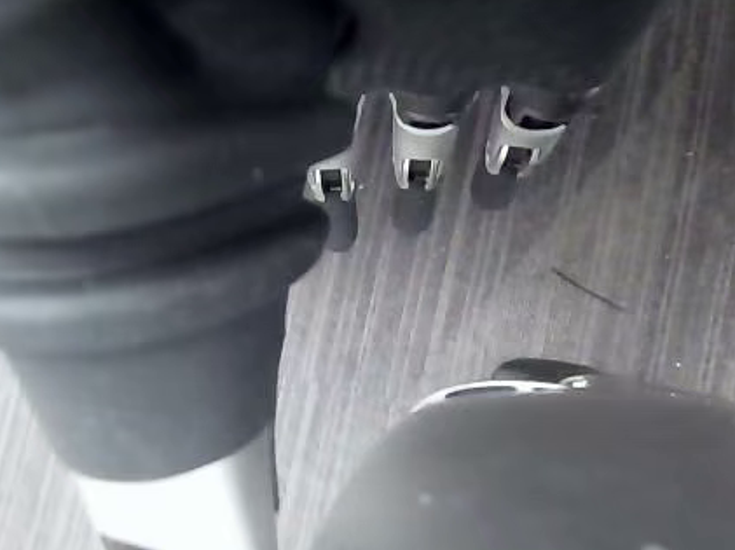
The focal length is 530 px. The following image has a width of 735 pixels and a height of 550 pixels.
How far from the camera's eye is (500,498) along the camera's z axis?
134mm

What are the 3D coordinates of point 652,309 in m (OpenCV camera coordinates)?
(0.261, 0.035, 0.534)

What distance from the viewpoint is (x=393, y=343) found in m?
0.568

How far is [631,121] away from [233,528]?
0.567 meters

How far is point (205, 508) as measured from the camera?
0.397 feet

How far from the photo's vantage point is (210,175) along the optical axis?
2.74 inches

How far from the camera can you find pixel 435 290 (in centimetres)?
57.1

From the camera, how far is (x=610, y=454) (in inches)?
5.83

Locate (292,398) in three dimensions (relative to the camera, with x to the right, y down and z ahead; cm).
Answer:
(-8.4, 14.0, 58.0)

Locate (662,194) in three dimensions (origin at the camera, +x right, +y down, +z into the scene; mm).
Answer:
(273, -72, 553)

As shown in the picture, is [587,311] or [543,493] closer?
[543,493]

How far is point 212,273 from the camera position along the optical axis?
7.1cm

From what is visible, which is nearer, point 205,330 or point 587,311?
point 205,330

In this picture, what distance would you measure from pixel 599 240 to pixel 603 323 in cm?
8.1

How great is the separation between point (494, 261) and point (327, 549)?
0.468 m

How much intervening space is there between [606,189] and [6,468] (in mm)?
810

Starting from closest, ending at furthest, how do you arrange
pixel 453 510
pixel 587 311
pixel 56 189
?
1. pixel 56 189
2. pixel 453 510
3. pixel 587 311

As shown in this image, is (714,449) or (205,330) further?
(714,449)

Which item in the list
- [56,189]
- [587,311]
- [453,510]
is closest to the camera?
[56,189]

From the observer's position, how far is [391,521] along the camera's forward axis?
12.9 cm

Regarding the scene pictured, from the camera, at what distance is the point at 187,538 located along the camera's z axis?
4.81 inches

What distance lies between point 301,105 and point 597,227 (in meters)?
0.534
